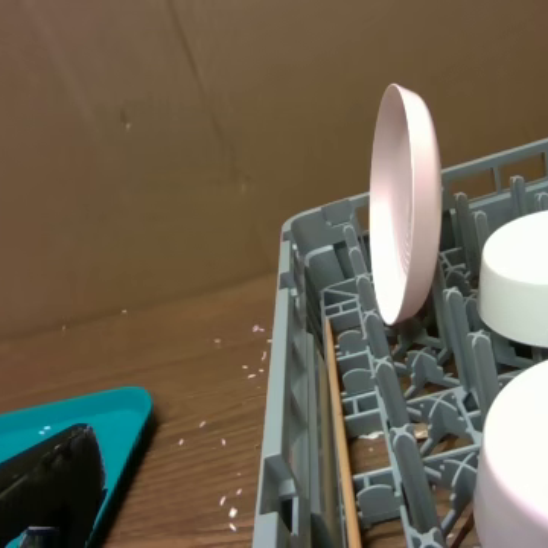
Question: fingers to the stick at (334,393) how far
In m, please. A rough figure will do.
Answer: ~0.27 m.

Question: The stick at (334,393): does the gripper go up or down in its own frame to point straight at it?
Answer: Down.

